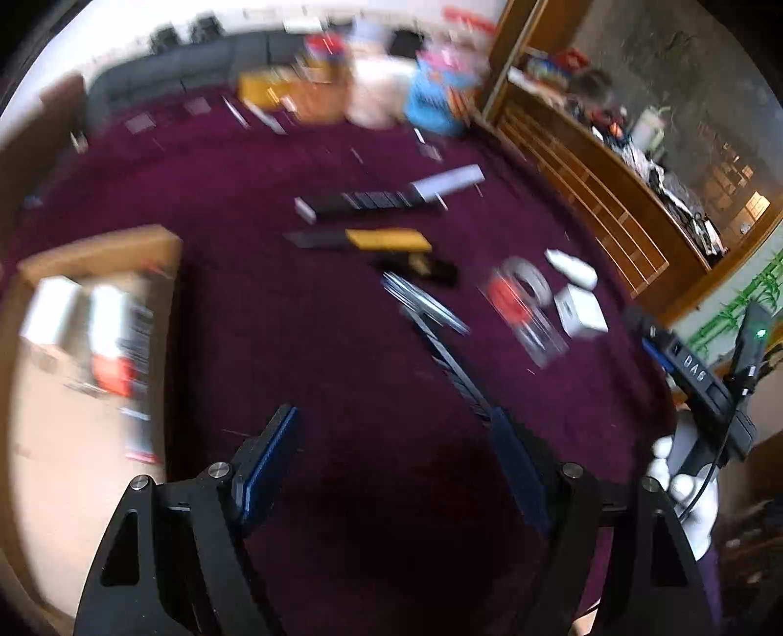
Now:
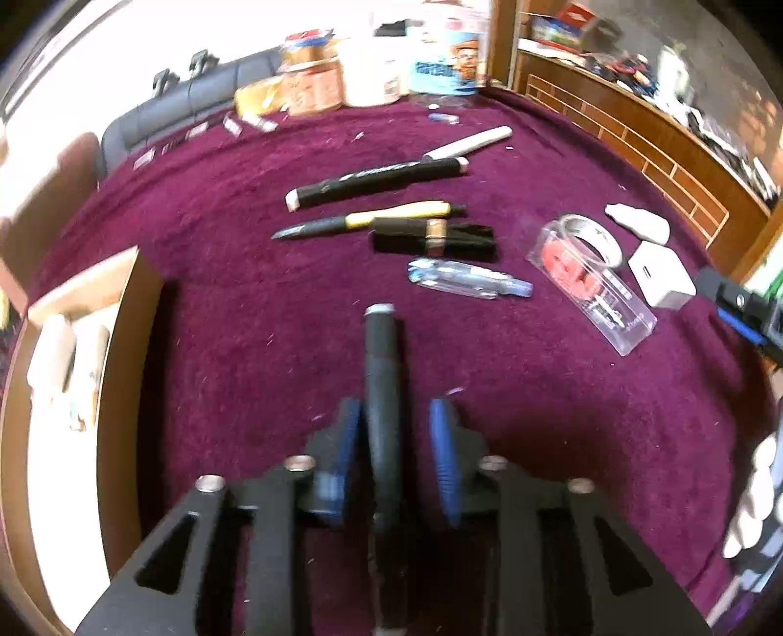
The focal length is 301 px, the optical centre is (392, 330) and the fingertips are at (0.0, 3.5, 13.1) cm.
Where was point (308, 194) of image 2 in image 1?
[318, 210]
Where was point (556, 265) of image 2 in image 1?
[499, 298]
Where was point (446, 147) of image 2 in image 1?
[427, 180]
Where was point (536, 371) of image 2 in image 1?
[471, 376]
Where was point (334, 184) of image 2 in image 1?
[338, 202]
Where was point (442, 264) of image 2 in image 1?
[415, 286]
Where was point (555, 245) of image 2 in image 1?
[499, 283]
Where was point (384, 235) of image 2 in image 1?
[376, 256]
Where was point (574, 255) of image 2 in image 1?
[512, 292]
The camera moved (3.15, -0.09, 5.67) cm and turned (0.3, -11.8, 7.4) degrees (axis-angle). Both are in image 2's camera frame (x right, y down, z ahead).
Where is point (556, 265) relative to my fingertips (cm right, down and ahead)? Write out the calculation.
Match in image 1: (499, 298)
Lens distortion: too large to triangulate
Depth ≈ 15.9 cm
Right of the camera ≈ 9.9 cm
Down from the camera ≈ -3.9 cm
From the fingertips = (right, down, depth) − fingertips = (9.9, -3.9, 15.9) − (0.0, 3.5, 13.1) = (9.9, -7.4, 2.8) cm
Between the fingers? no
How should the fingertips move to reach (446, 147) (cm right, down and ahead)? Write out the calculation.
Match in image 1: (427, 180)
Lens distortion: too large to triangulate
Depth ≈ 23.1 cm
Right of the camera ≈ 4.8 cm
Down from the camera ≈ -16.3 cm
From the fingertips = (right, down, depth) − fingertips = (4.8, -16.3, 23.1) − (0.0, 3.5, 13.1) = (4.8, -19.8, 10.0) cm
Between the fingers? no
